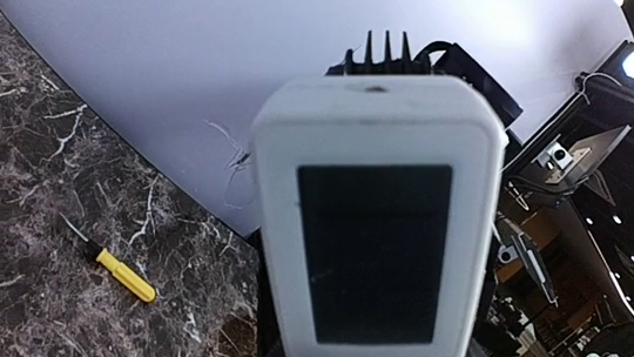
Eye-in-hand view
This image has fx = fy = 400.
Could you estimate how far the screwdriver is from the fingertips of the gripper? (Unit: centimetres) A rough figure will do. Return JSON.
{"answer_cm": 42}
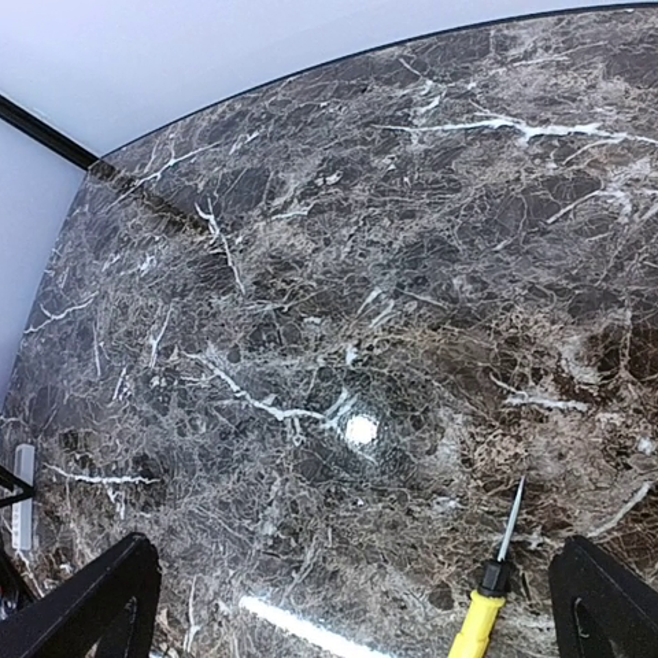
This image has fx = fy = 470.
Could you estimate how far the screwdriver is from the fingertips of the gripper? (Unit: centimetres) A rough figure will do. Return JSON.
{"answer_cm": 16}
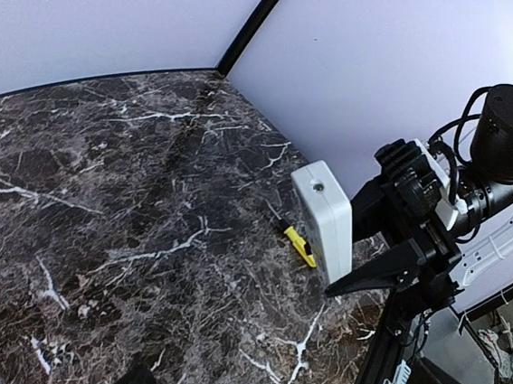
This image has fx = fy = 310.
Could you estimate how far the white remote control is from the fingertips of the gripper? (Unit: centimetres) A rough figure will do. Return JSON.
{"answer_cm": 8}
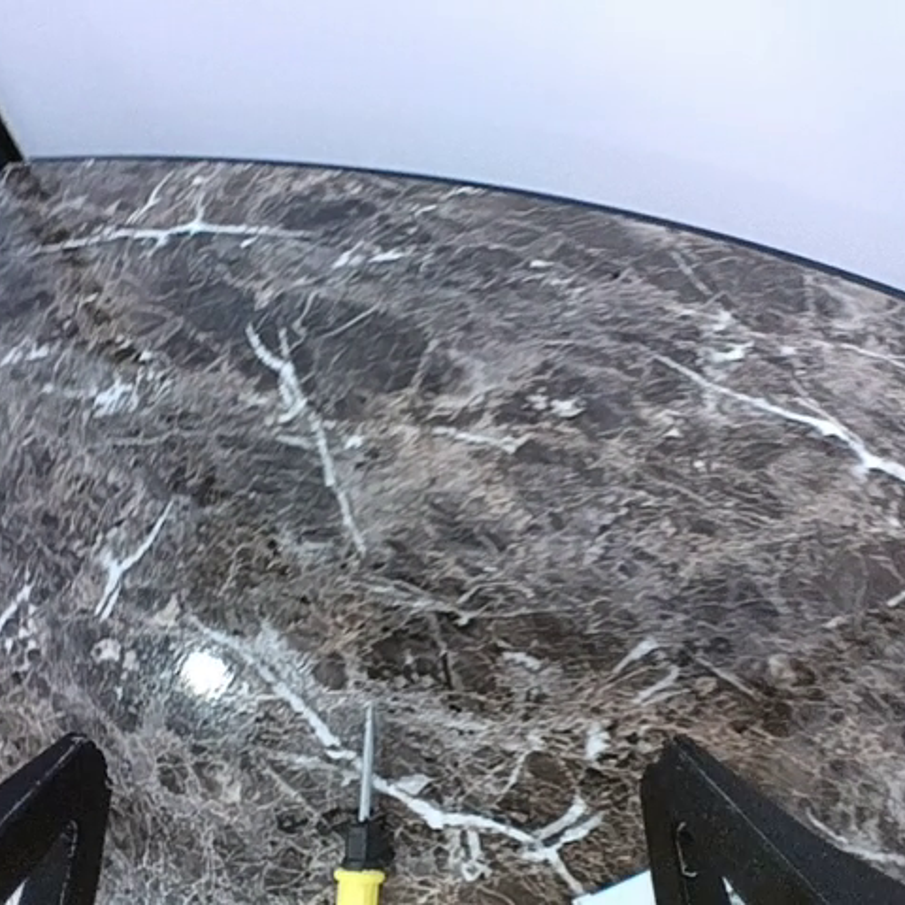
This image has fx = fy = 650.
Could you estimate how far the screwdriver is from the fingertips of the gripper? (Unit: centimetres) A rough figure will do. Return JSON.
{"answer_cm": 16}
